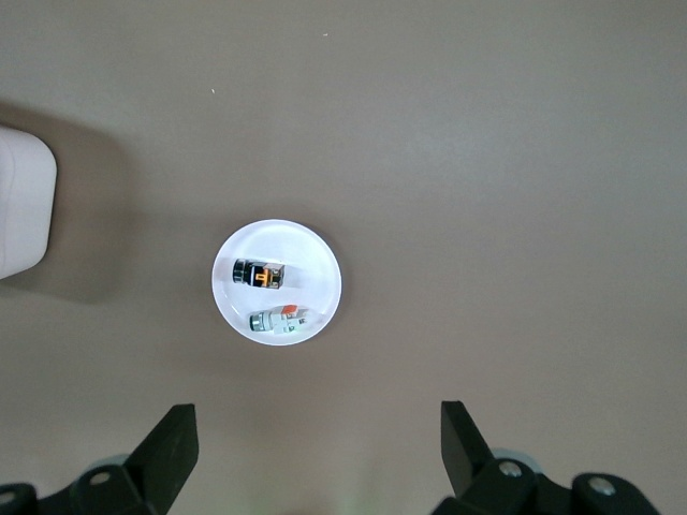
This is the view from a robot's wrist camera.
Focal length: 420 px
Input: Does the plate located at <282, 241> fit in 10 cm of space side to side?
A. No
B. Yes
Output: A. No
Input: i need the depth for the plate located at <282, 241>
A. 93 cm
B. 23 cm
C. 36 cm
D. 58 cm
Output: D. 58 cm
